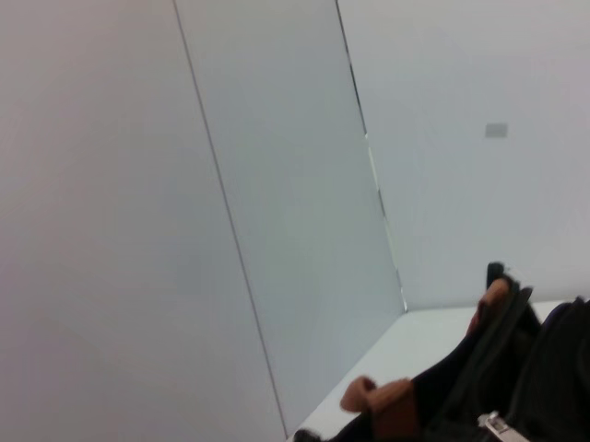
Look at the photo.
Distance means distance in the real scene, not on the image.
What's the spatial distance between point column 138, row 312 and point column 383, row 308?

47 cm

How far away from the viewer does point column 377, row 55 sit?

81 cm, roughly.

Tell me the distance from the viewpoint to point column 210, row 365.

Point column 210, row 365 sits about 51 cm away.

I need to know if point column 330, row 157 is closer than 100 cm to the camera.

yep

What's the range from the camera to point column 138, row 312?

Maybe 45 cm.

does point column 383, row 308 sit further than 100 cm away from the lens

nope

